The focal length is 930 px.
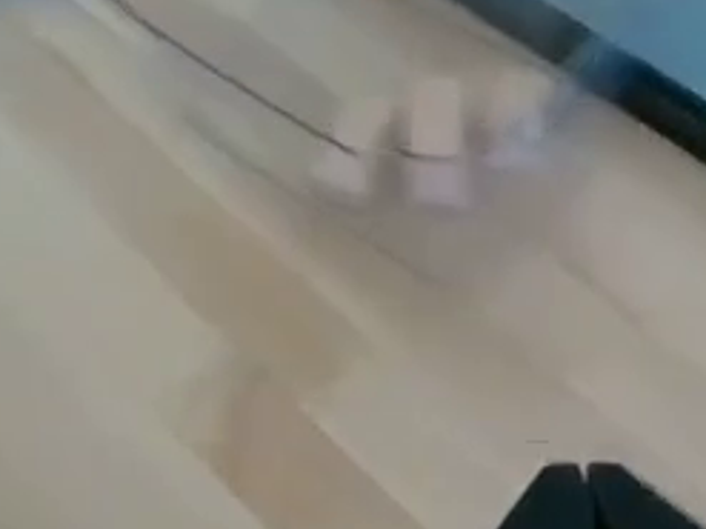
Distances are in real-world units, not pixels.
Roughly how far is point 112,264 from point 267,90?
13.9 cm

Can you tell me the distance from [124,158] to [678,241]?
0.311 meters

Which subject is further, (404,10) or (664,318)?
(404,10)

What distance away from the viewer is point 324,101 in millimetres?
554

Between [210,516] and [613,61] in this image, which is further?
[613,61]

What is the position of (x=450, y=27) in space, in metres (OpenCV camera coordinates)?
(0.062, -0.143, 0.575)

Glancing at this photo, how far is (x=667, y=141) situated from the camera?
0.505 m

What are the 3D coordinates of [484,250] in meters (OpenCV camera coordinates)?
(0.070, -0.007, 0.480)

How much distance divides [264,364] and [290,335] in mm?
19

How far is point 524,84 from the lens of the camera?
21.24 inches

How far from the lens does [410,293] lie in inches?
18.59

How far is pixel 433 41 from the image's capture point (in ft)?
1.868

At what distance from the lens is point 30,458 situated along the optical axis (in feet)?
1.489

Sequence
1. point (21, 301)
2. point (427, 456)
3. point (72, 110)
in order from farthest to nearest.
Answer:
point (72, 110)
point (21, 301)
point (427, 456)

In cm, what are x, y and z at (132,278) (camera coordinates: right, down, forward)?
(-11.1, 0.9, 50.4)

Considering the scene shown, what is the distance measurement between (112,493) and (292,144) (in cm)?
21.5

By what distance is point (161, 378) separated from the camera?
46.7 cm

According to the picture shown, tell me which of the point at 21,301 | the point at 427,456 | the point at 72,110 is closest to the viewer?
the point at 427,456

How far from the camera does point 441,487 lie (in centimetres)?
41.2

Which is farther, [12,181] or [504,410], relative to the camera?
[12,181]

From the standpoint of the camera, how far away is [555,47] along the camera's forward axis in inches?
21.68

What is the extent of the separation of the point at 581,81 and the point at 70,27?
0.318 meters

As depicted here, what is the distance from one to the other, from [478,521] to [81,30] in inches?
15.79
